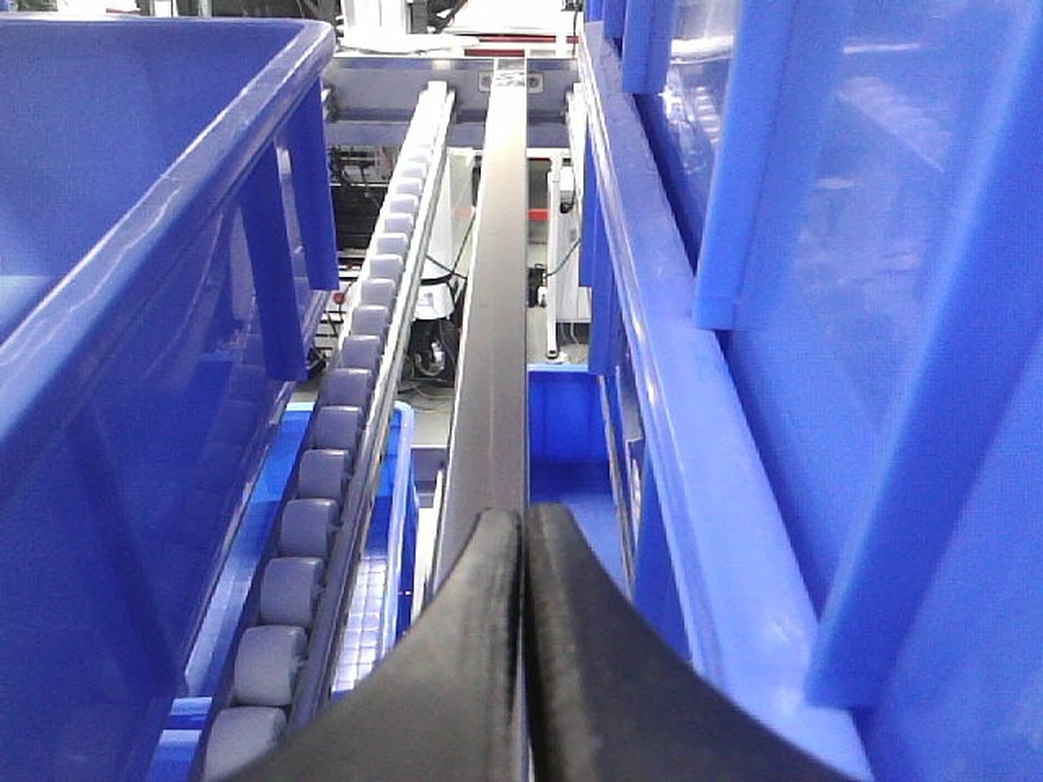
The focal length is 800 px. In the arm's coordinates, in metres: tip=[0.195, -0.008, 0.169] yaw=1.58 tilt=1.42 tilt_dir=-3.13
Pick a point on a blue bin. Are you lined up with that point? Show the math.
Blue bin: pixel (168, 261)
Going straight down, the gripper lands at: (518, 610)
Gap right in the picture ~ -0.104 m
Gap up in the picture ~ 0.136 m
Picture right, in the arm's axes = (cos(yaw), sin(yaw)) = (cos(1.58), sin(1.58)) = (-0.009, 1.000)
Picture up, in the arm's axes = (-sin(yaw), cos(yaw)) = (-1.000, -0.009)
Move = gap right * picture right + gap up * picture up = -0.104 * (-0.009, 1.000) + 0.136 * (-1.000, -0.009) = (-0.135, -0.105) m
Goal = tip + move = (0.195, -0.008) + (-0.135, -0.105) = (0.060, -0.113) m
Length of the move = sqrt((-0.135)**2 + (-0.105)**2) = 0.171 m
Lined up (within 0.02 m)? 0.171 >= 0.02, so no
